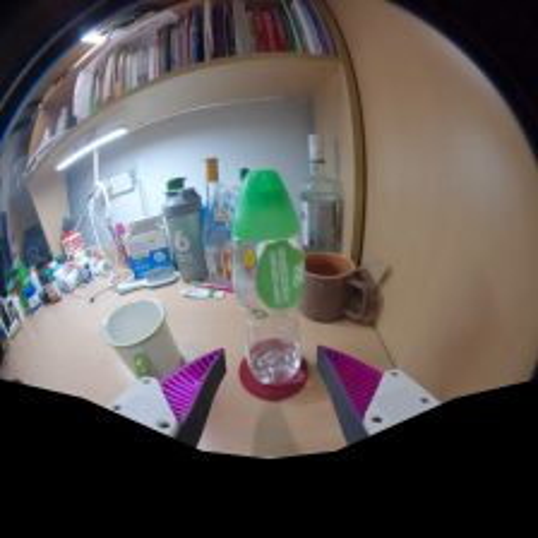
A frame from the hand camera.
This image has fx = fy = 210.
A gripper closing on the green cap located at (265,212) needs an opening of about 0.040 metres.
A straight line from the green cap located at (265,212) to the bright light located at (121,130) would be 0.480 metres long.
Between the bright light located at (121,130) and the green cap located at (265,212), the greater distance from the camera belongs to the bright light.
